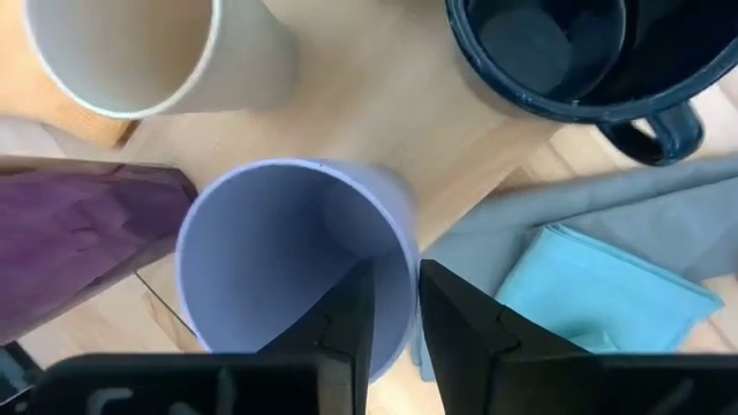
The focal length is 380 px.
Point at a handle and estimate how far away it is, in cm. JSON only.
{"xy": [675, 122], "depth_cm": 13.6}
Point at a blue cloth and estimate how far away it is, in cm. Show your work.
Position in the image: (595, 294)
Edges: (522, 257), (684, 338)
Size in the image = √((684 - 522)² + (338 - 257)²) = 181 px
Real size ≈ 11.7 cm
Depth = focal length · real size / size in the image = 380 · 11.7 / 181 = 24.6 cm
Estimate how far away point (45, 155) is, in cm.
30.3
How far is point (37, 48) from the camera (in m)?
0.140
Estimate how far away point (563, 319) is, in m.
0.251
